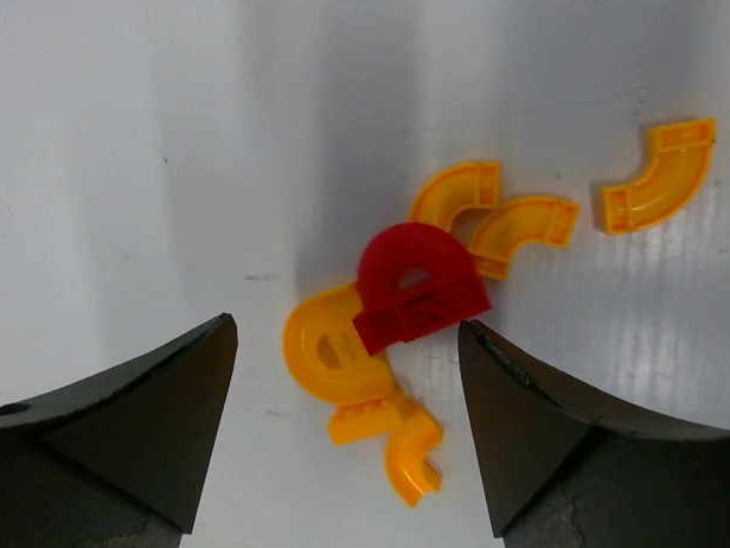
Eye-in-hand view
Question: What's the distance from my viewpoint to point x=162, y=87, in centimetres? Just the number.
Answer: 19.1

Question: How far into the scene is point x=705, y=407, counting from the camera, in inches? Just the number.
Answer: 6.4

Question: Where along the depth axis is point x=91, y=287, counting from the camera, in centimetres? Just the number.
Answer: 22.5

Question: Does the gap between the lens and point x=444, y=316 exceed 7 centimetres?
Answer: Yes

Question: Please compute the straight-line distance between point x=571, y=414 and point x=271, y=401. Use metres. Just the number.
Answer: 0.157

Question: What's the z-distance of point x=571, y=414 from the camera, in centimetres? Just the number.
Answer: 7.7

